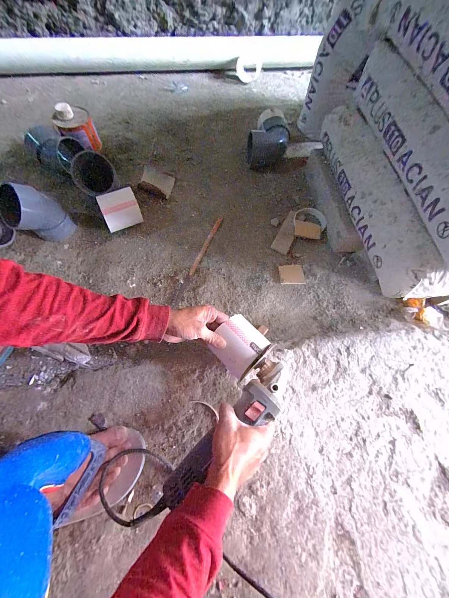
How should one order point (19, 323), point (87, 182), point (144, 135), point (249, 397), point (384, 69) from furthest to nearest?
point (144, 135), point (87, 182), point (384, 69), point (249, 397), point (19, 323)

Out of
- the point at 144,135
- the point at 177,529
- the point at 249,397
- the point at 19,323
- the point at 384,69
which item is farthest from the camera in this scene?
the point at 144,135

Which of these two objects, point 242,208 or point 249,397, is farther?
point 242,208

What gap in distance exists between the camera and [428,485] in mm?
442

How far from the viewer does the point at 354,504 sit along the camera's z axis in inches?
16.51

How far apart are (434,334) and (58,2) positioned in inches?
67.75

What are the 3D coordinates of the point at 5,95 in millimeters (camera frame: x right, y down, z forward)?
(-795, -740, 876)

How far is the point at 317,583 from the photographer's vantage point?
37.7 centimetres

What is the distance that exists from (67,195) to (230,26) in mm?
1109

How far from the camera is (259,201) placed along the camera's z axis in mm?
744

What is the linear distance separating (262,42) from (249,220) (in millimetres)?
907

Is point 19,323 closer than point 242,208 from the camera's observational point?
Yes

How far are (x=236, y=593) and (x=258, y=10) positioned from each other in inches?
76.67

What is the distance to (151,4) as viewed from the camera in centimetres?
103.0

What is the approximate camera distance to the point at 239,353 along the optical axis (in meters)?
0.415

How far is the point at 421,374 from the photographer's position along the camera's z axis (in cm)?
52.3

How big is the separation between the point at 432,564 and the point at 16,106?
1619 mm

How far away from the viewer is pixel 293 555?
388mm

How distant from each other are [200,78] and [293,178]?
682mm

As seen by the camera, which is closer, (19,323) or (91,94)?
(19,323)

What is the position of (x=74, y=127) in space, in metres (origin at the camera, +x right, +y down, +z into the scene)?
(-0.437, -0.499, 0.704)

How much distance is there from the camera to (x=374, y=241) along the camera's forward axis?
0.536 m

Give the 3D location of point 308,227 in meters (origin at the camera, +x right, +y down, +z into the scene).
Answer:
(0.238, -0.203, 0.685)
